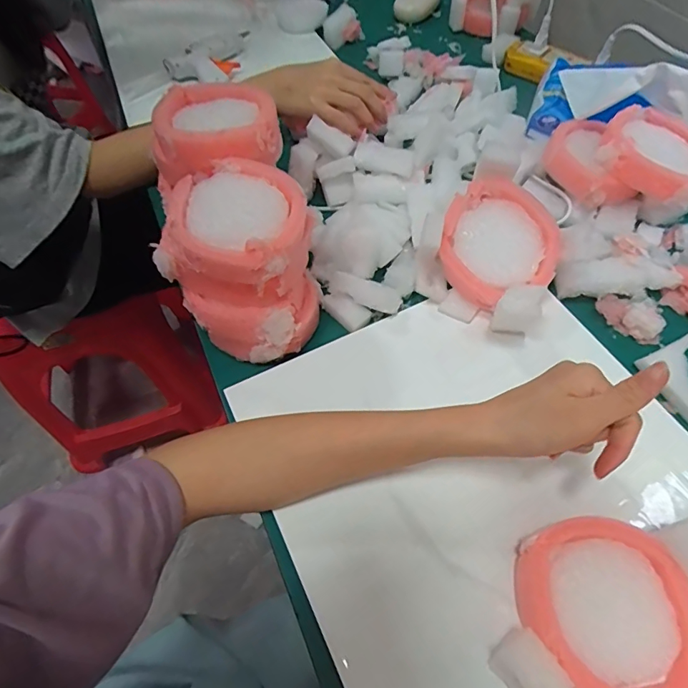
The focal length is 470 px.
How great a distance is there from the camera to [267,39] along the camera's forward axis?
2.298 ft

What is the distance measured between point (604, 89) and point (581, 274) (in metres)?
0.222

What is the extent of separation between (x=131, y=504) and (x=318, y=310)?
8.42 inches

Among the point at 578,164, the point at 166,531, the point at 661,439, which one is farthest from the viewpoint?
the point at 578,164

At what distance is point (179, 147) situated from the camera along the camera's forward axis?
1.200 ft

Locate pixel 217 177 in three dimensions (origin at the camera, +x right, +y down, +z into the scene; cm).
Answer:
(-9.5, -12.5, 35.2)

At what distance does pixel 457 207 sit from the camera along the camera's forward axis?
40.1 cm

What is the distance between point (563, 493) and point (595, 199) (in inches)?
11.25

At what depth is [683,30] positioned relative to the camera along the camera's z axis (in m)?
0.618

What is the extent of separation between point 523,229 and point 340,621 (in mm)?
330

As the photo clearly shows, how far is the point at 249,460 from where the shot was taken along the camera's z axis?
292 millimetres

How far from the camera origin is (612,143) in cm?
43.5

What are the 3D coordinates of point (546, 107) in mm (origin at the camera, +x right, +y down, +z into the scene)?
(221, -259, 515)

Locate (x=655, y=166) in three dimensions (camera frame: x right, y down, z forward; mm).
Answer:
(282, -161, 426)

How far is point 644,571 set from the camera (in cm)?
28.1

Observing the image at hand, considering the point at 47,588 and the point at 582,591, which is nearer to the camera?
the point at 47,588

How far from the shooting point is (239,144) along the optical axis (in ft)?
1.184

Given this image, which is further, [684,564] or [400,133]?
[400,133]

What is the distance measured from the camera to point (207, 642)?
0.469m

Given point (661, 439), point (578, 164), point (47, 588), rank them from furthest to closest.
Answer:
point (578, 164) > point (661, 439) > point (47, 588)

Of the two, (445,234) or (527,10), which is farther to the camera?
(527,10)

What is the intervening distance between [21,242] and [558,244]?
0.541 m

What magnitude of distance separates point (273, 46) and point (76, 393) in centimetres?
96.9
